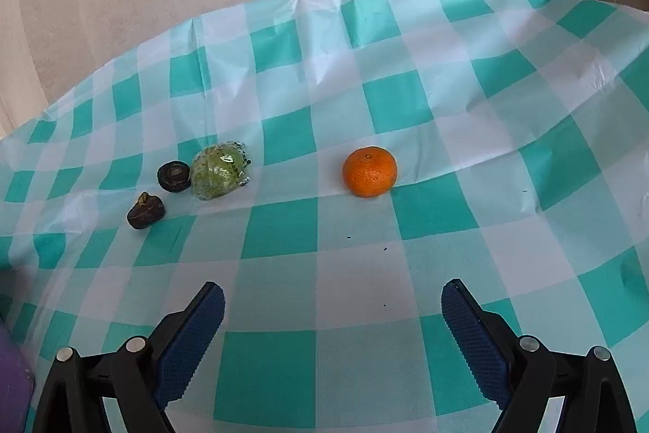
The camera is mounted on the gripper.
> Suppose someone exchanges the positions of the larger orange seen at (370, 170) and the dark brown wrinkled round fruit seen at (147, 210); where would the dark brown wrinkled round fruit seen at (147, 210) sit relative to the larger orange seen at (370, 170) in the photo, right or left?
right
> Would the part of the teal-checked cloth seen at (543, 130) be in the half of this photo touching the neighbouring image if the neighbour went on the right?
yes
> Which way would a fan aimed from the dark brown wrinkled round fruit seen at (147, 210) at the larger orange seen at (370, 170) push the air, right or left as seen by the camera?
right
